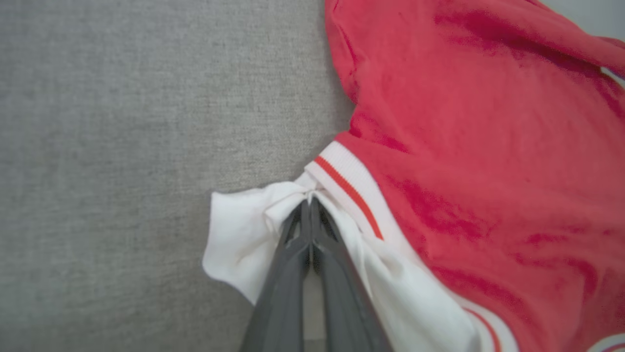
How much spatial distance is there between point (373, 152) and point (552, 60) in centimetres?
18.4

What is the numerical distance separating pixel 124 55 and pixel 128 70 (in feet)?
0.034

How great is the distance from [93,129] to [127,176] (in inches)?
1.10

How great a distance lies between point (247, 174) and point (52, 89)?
9.9cm

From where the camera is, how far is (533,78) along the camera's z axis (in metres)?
0.169

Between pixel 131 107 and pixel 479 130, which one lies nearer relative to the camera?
pixel 131 107

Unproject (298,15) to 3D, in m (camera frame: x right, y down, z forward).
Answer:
(-0.008, -0.097, 0.149)

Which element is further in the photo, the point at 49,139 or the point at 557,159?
the point at 557,159

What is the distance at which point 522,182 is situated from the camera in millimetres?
143

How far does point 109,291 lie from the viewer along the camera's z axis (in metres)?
0.085

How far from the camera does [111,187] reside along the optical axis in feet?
0.311

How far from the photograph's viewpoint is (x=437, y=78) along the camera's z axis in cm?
14.9

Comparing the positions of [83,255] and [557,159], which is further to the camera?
[557,159]

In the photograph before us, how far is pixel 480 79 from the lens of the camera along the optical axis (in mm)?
160

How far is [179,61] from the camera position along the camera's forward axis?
4.75 inches

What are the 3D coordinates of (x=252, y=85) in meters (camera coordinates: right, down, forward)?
(-0.030, -0.043, 0.123)

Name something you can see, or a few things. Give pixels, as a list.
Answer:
- bunched white sleeve [244, 229]

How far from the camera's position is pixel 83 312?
0.081 meters
